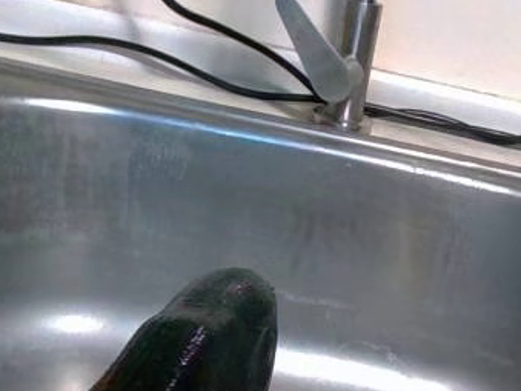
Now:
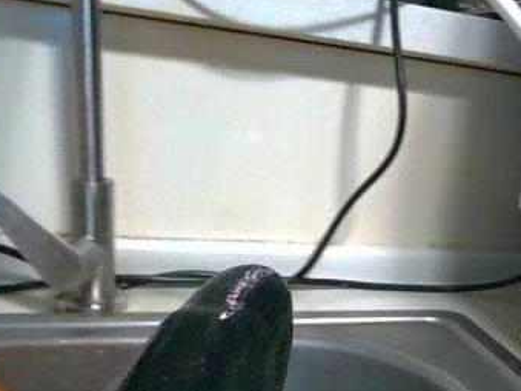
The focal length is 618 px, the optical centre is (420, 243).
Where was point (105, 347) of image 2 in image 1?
[352, 161]
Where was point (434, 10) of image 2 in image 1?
out of view
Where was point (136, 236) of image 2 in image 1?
[382, 68]
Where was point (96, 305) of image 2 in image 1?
[346, 124]
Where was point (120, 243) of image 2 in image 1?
[372, 72]
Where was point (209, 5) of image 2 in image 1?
out of view
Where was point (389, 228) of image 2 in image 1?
out of view
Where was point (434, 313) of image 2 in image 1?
out of view
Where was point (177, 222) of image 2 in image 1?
[423, 61]
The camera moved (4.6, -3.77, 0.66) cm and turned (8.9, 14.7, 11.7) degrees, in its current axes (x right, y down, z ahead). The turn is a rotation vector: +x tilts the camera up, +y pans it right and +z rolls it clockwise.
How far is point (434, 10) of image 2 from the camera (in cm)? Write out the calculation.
Match in image 1: out of view, so can't triangulate
Depth ≈ 49.9 cm
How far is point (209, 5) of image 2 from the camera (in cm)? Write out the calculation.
Match in image 1: out of view, so can't triangulate
Depth ≈ 44.1 cm
